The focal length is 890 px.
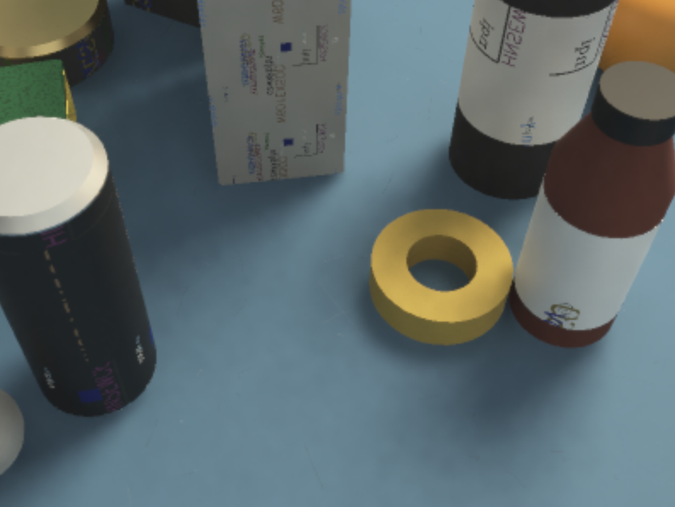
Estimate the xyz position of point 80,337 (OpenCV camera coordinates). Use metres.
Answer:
(-0.096, 0.031, 0.326)

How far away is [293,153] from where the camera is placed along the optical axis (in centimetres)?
44.9

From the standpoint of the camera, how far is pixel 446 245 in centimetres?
42.6

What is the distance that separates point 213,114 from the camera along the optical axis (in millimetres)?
418

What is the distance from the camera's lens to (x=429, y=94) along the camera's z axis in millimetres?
505

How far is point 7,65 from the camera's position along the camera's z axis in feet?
1.565

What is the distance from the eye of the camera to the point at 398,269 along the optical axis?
0.407 metres

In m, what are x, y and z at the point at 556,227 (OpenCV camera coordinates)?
(0.085, -0.011, 0.355)

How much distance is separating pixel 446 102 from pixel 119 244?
24.7cm

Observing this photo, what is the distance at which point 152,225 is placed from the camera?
44.3cm

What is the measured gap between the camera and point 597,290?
37.1 cm

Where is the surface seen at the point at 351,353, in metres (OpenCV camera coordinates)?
(0.006, 0.044, 0.402)

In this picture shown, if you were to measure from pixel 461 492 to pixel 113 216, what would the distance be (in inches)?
7.01

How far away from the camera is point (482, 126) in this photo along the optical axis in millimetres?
429
